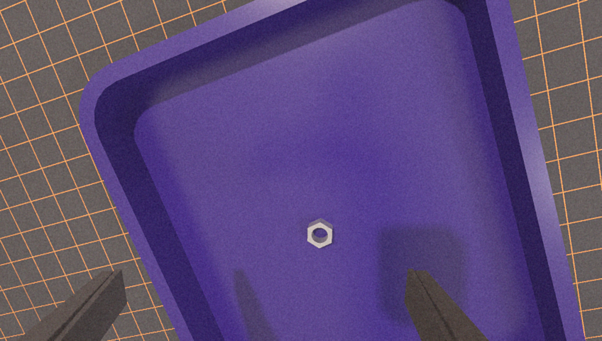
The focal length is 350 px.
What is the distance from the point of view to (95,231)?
8.40 inches

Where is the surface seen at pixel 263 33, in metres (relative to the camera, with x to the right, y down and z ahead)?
(-0.019, -0.067, 0.171)

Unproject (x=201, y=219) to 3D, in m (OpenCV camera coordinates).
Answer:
(-0.057, 0.028, 0.199)

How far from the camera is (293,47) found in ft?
0.559

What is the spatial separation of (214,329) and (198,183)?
9.0 cm

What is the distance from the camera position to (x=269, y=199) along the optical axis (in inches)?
7.51

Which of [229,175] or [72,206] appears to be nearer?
[229,175]

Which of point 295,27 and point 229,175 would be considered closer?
point 295,27

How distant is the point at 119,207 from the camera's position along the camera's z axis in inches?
6.86

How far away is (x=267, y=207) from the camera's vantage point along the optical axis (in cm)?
19.2

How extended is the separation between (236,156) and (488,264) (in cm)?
14.6

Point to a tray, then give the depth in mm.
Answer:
(343, 150), 179 mm

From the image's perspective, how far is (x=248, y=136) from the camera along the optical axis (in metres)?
0.184

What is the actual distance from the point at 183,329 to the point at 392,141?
5.84 inches

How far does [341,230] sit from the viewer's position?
0.622ft

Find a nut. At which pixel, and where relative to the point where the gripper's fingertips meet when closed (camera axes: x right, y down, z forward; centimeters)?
[316,239], offset (2.0, 0.0, 7.6)

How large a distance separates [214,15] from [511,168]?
6.32 inches

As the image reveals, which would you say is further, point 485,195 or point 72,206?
point 72,206

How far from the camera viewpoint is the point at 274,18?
15.0 cm
